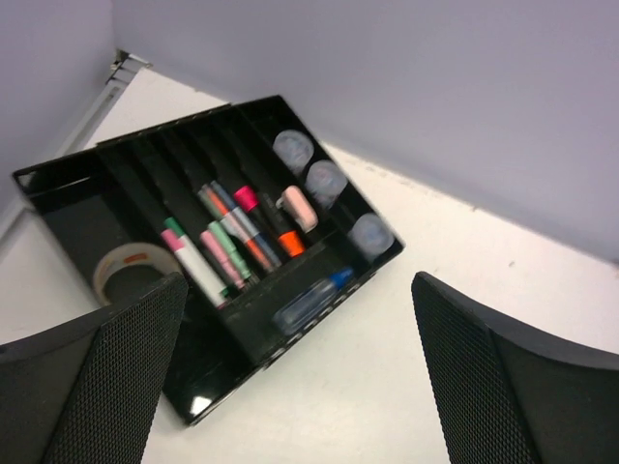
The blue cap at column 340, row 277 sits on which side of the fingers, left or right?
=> right
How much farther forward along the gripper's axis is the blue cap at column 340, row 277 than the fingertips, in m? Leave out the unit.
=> 0.217
